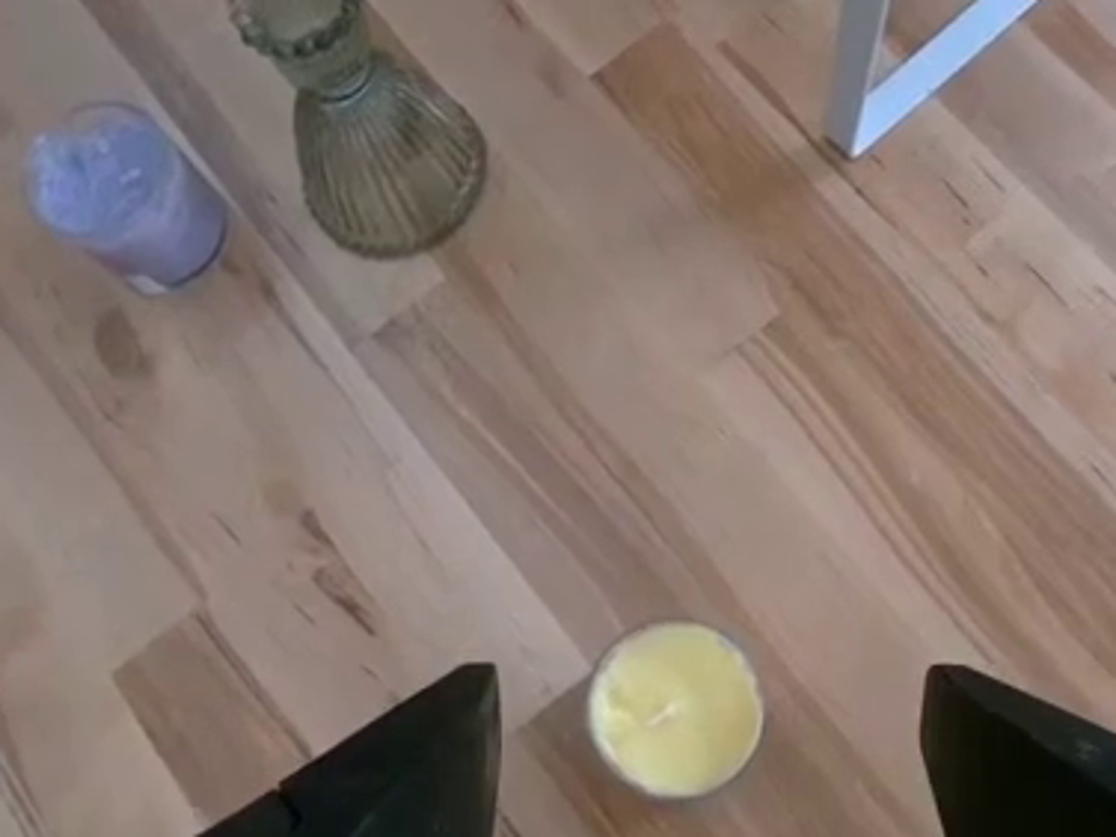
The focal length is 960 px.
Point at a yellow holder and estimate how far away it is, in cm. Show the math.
Pixel: (678, 710)
Opposite edges: (586, 710), (764, 710)
Span in the image = 764 - 586 = 178 px
Actual span ~ 5.1 cm
Distance from the camera = focal length * actual span / span in the image = 960 * 5.1 / 178 = 27.5 cm
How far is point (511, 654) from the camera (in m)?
0.318
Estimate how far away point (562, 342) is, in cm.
33.9
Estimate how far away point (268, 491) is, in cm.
33.6
